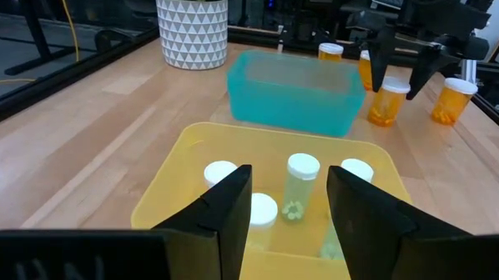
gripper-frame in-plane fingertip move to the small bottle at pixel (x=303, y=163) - 2.1 cm to the right, then 4.6 cm down
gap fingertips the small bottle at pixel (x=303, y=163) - 11.9 cm
